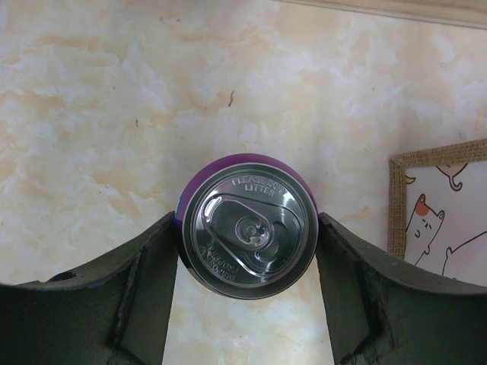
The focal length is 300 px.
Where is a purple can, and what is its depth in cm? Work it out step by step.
Position in the image: (247, 211)
Opposite edges: (246, 153), (246, 298)
Size in the image = 298 - 153 = 145 px
Actual size ~ 6.0 cm
Depth = focal length * actual size / size in the image = 300 * 6.0 / 145 = 12.4 cm
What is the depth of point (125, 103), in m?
0.236
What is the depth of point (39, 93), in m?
0.235
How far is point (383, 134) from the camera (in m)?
0.240
